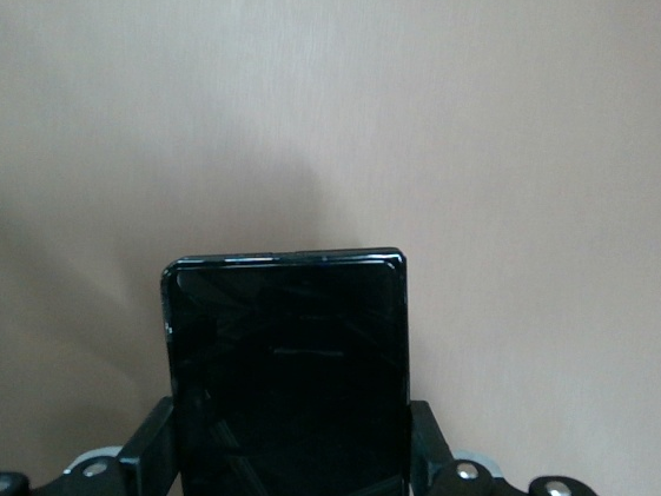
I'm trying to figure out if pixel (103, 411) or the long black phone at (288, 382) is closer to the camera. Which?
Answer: long black phone at (288, 382)
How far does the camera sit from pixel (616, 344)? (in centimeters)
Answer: 20.2
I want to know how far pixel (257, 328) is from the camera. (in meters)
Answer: 0.129
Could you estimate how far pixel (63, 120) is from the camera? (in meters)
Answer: 0.153
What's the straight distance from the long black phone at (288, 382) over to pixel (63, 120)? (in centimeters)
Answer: 11.6
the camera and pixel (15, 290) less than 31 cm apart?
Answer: Yes.
